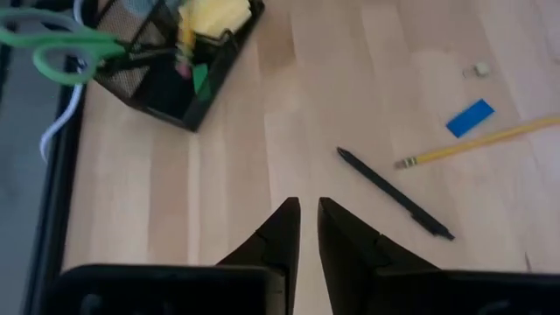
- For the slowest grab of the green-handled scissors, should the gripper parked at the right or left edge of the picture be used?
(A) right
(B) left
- A
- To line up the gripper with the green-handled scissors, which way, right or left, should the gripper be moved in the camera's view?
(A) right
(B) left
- B
